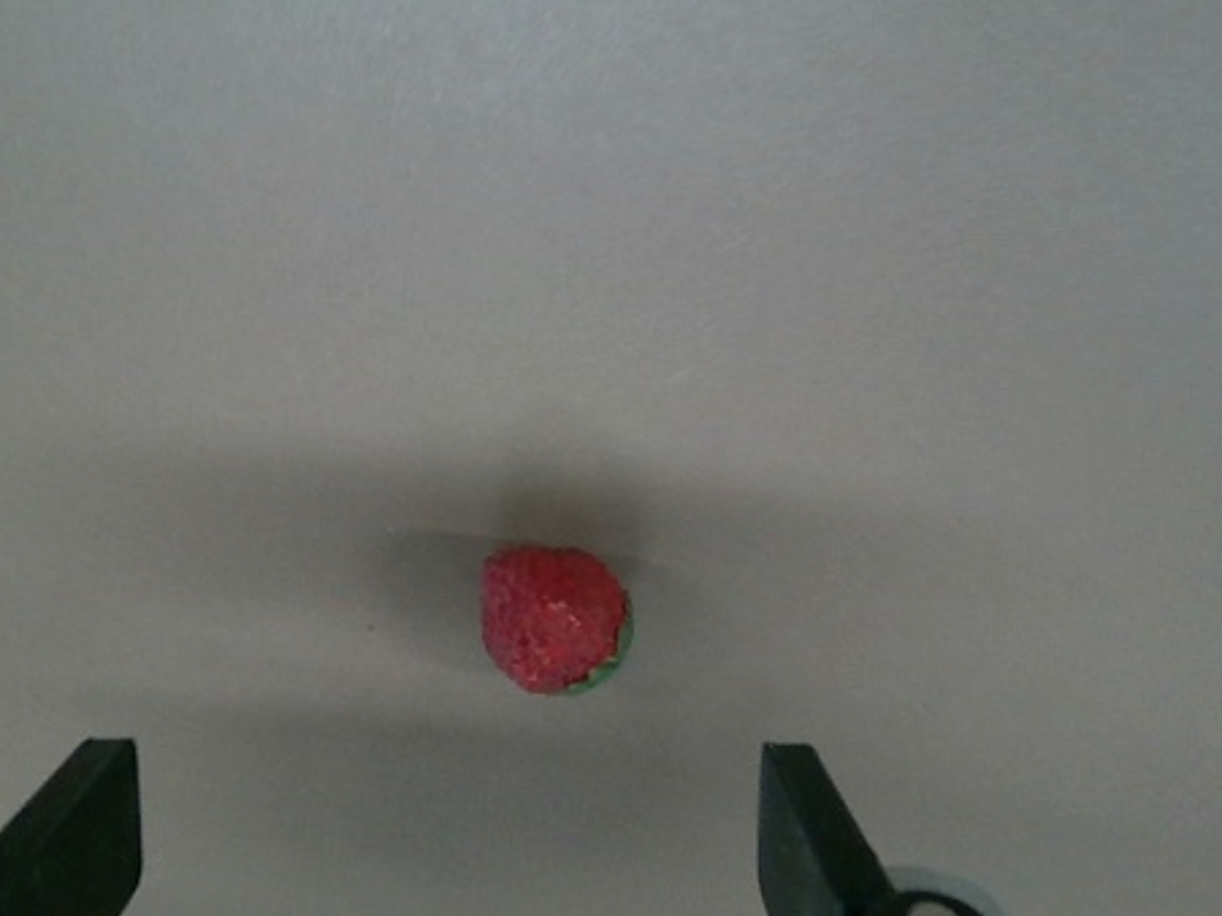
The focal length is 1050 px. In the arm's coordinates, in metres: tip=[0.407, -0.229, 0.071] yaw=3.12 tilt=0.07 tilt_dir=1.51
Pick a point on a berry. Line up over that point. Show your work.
Berry: at (554, 616)
Spot straight below the gripper: (471, 610)
Gap right in the image ≈ 0.017 m
Gap up in the image ≈ 0.004 m
Image right, in the arm's axes = (cos(yaw), sin(yaw)) = (cos(3.12), sin(3.12)) = (-1.000, 0.022)
Image up, in the arm's axes = (-sin(yaw), cos(yaw)) = (-0.022, -1.000)
Move = gap right * image right + gap up * image up = 0.017 * (-1.000, 0.022) + 0.004 * (-0.022, -1.000) = (-0.017, -0.004) m
Target = tip + move = (0.407, -0.229) + (-0.017, -0.004) = (0.390, -0.233) m
Distance to move = sqrt((-0.017)^2 + (-0.004)^2) = 0.017 m
Already lined up (within 0.02 m)? 0.017 < 0.02, so yes
